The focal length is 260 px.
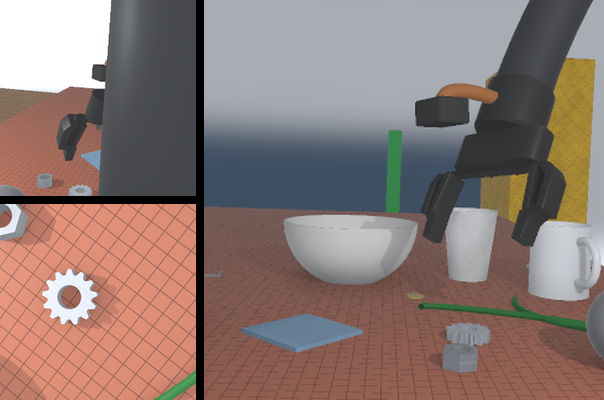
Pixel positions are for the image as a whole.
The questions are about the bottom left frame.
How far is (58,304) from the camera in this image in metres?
0.181

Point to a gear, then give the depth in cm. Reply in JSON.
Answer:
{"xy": [56, 297], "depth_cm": 18.1}

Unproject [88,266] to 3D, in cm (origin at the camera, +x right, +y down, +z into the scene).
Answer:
(-0.7, -2.5, 18.8)

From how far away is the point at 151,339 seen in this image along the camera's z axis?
18.4cm

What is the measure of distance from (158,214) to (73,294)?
0.267ft

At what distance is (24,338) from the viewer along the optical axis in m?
0.195

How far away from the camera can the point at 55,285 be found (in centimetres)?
18.1

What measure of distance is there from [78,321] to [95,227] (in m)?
0.068

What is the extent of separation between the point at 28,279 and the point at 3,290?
2.0 cm

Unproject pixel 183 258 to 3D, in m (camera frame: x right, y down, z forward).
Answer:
(0.059, -0.030, 0.180)

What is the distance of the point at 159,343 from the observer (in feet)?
0.602

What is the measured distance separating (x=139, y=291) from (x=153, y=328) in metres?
0.028

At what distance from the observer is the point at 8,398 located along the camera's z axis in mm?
198

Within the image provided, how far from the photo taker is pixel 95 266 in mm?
187

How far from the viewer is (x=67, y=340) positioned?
19.1cm
